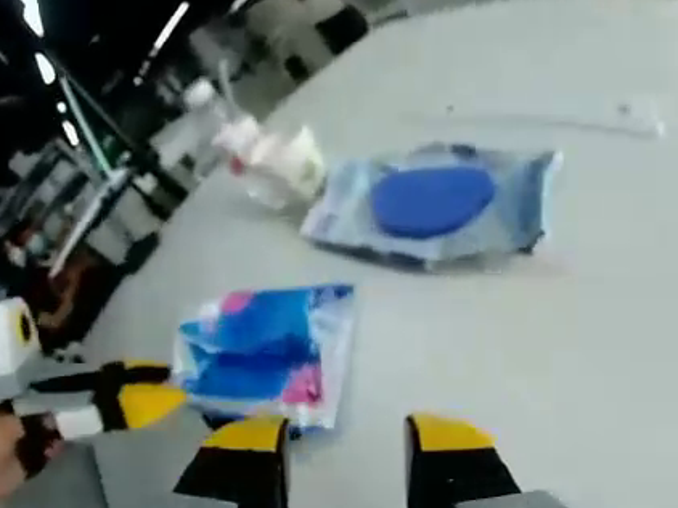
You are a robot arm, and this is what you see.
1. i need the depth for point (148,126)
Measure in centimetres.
378.8 cm from the camera.
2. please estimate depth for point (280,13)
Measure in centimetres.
325.4 cm.
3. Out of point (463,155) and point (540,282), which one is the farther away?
Point (463,155) is further.
